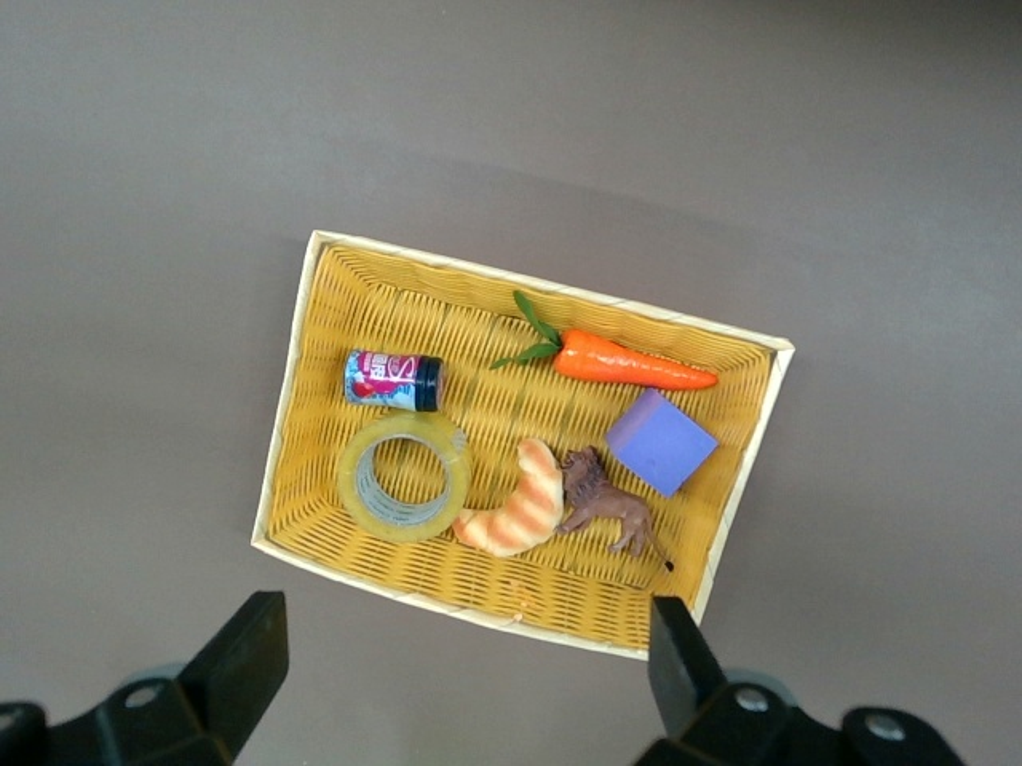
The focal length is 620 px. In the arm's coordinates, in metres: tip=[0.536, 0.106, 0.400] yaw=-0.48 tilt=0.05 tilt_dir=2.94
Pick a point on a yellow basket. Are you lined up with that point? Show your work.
Yellow basket: at (377, 296)
Spot straight below the gripper: (522, 394)
Gap right in the picture ~ -0.128 m
Gap up in the picture ~ 0.089 m
Picture right, in the arm's axes = (cos(yaw), sin(yaw)) = (cos(-0.48), sin(-0.48)) = (0.887, -0.462)
Picture up, in the arm's axes = (-sin(yaw), cos(yaw)) = (0.462, 0.887)
Move = gap right * picture right + gap up * picture up = -0.128 * (0.887, -0.462) + 0.089 * (0.462, 0.887) = (-0.072, 0.138) m
New position = tip + move = (0.536, 0.106) + (-0.072, 0.138) = (0.464, 0.244) m
Distance to move = sqrt((-0.072)**2 + 0.138**2) = 0.156 m
Lined up (within 0.02 m)? 0.156 >= 0.02, so no
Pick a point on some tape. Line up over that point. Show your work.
Tape: at (392, 519)
Spot straight below the gripper: (522, 394)
Gap right in the picture ~ -0.112 m
Gap up in the picture ~ -0.105 m
Picture right, in the arm's axes = (cos(yaw), sin(yaw)) = (cos(-0.48), sin(-0.48)) = (0.887, -0.462)
Picture up, in the arm's axes = (-sin(yaw), cos(yaw)) = (0.462, 0.887)
Move = gap right * picture right + gap up * picture up = -0.112 * (0.887, -0.462) + (-0.105) * (0.462, 0.887) = (-0.148, -0.041) m
New position = tip + move = (0.536, 0.106) + (-0.148, -0.041) = (0.388, 0.065) m
Distance to move = sqrt((-0.148)**2 + (-0.041)**2) = 0.154 m
Lined up before the move (within 0.02 m)? 0.154 >= 0.02, so no
